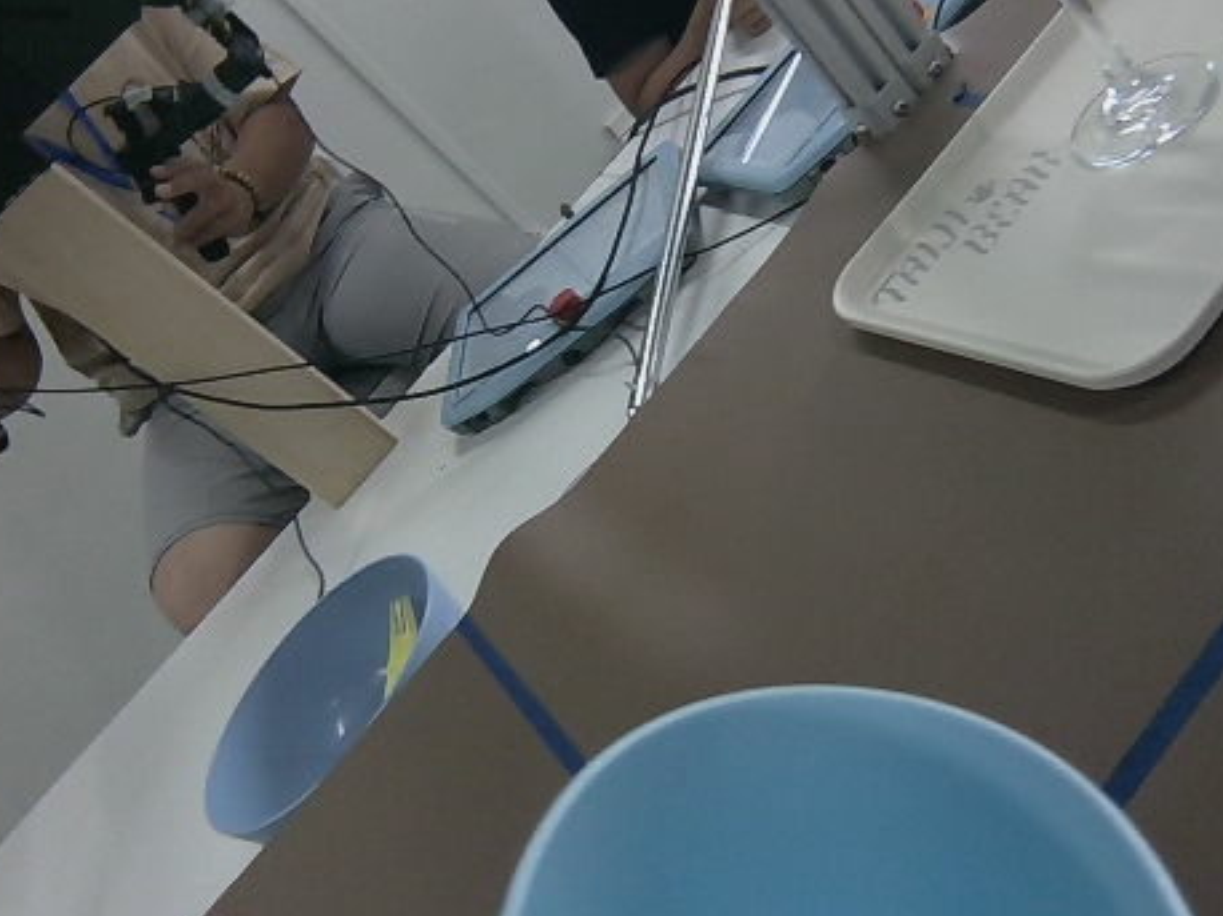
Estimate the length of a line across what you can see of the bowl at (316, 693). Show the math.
True size ~ 19.5 cm
Edge pixels: (208, 821), (426, 565)
Size in pixels = sqrt((426 - 208)**2 + (821 - 565)**2) = 336 px
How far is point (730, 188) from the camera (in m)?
1.05
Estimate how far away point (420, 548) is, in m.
1.04
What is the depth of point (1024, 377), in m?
0.50
